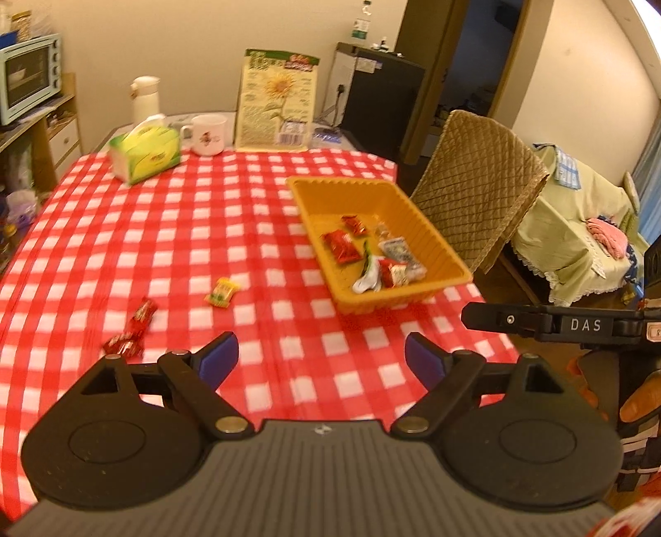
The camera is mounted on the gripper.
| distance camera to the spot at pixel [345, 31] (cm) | 109 |
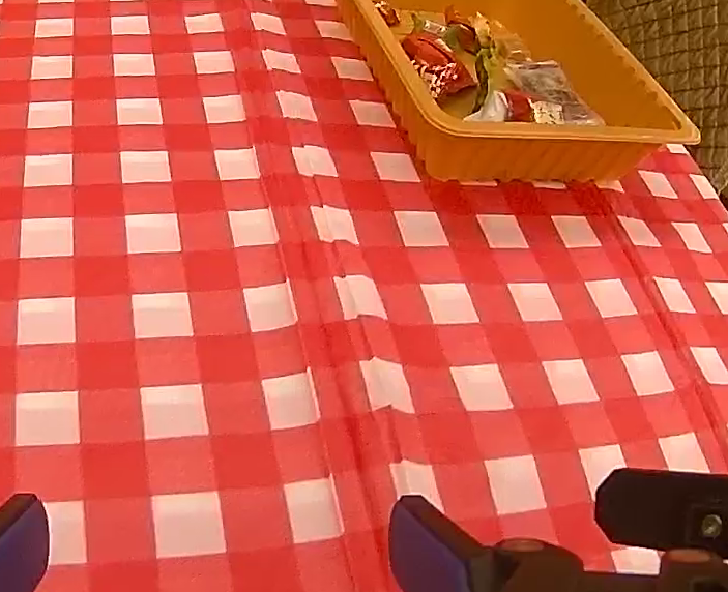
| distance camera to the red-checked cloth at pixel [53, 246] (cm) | 38 |
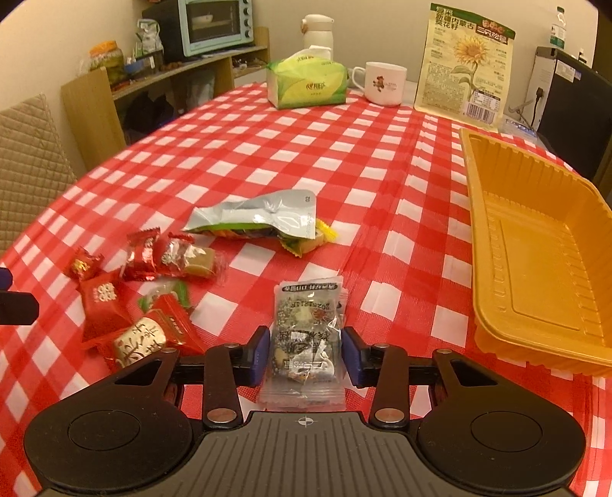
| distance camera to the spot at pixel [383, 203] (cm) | 27 |
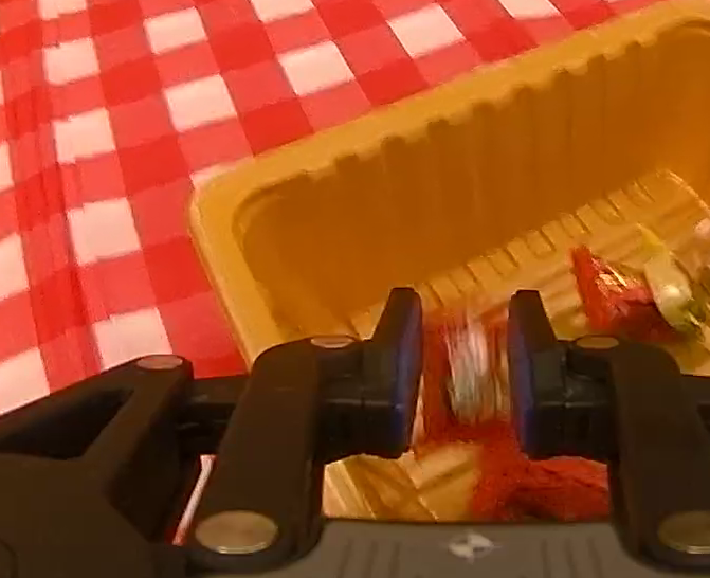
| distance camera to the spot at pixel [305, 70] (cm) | 36 |
